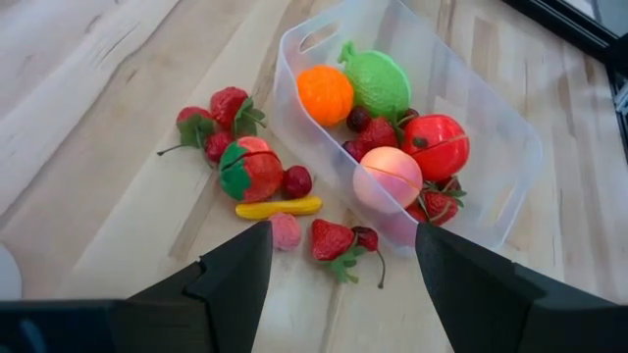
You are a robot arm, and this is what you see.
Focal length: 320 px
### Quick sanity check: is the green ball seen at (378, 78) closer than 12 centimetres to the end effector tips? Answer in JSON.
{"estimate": false}

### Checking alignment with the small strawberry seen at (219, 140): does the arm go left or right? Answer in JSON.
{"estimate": "left"}

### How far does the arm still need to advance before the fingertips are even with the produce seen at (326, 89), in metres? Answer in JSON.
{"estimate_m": 0.170}

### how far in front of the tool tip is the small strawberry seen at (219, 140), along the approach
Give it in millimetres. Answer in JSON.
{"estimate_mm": 131}

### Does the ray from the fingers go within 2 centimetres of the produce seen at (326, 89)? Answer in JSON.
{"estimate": false}

